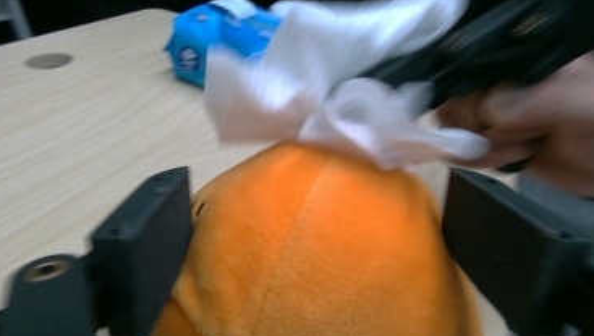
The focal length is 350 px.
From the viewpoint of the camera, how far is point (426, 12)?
112 mm

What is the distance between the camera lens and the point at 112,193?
0.256 metres

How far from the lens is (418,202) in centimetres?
9.8

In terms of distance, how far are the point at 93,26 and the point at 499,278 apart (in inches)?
23.95

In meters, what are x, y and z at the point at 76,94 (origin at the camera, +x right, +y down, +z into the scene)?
(-0.230, -0.077, 0.358)

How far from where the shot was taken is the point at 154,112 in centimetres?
34.7

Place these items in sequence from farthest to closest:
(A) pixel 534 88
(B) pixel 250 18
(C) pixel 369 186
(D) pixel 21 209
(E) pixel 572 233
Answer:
(B) pixel 250 18 > (D) pixel 21 209 > (A) pixel 534 88 > (C) pixel 369 186 > (E) pixel 572 233

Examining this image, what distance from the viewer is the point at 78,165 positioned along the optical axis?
0.275 metres

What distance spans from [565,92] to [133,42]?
0.499 meters

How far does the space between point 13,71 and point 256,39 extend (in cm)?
28.4

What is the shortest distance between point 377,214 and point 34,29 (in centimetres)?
212.7

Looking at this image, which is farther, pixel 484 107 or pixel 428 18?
pixel 484 107

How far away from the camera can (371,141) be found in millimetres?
110

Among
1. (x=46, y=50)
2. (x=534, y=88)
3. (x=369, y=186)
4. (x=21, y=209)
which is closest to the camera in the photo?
(x=369, y=186)

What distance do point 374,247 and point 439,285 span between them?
0.062 ft

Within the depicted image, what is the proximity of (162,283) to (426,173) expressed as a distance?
277mm

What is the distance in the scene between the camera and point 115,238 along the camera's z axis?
0.206 feet

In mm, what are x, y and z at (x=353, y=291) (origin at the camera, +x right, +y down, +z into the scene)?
(13, 28, 79)

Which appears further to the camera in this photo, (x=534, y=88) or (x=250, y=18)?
(x=250, y=18)

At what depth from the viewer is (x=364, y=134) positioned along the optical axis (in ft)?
0.359

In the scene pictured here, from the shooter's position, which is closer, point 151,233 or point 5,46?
point 151,233

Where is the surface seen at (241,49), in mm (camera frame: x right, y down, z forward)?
(-54, -117, 343)

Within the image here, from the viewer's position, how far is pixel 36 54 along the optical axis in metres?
0.426
